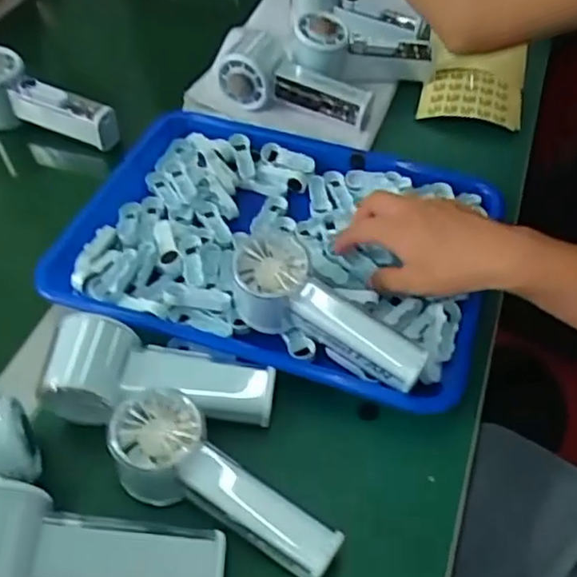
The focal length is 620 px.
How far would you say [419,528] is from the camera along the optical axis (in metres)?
0.381

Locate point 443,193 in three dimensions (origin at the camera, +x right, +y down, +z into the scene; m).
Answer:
(0.139, -0.083, 0.555)

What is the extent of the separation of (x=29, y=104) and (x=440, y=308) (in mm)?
433

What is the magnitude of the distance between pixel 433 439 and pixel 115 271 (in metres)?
0.275

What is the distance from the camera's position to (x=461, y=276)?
1.350ft

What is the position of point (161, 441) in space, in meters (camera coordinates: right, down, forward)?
(-0.076, 0.093, 0.370)

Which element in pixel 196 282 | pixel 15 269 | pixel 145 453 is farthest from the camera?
pixel 15 269

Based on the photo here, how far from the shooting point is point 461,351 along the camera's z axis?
443 mm

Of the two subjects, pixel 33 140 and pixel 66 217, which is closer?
pixel 33 140

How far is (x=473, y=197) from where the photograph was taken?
0.548 metres

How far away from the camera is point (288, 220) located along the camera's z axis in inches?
21.43

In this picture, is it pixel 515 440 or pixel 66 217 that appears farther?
pixel 66 217

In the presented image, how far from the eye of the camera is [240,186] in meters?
0.573

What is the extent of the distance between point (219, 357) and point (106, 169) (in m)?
0.293

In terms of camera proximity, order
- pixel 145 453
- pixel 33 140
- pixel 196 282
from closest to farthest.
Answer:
pixel 145 453 < pixel 196 282 < pixel 33 140

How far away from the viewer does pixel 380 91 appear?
69.2 centimetres

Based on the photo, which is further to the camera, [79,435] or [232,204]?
[232,204]

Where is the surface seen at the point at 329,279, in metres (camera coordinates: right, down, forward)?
(0.034, -0.006, 0.498)

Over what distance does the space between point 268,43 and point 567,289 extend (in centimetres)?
38.5

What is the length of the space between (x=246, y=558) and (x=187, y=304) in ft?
0.638

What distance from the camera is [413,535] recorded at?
37.8 cm

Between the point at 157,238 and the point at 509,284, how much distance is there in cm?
28.2

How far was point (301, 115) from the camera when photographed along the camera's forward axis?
0.649 m
